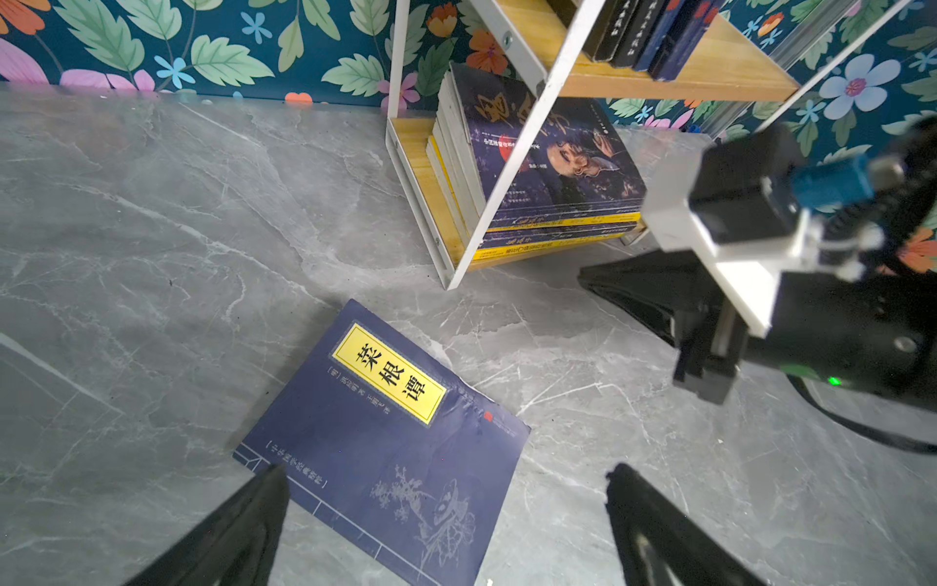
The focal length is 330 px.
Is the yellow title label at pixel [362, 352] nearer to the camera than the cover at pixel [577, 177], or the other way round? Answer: The yellow title label
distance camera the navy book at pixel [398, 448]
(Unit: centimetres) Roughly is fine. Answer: Approx. 25 centimetres
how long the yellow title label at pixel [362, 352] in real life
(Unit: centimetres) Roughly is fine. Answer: Approx. 9 centimetres
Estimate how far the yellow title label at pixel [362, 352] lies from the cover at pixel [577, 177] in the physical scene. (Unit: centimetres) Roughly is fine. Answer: Approx. 26 centimetres
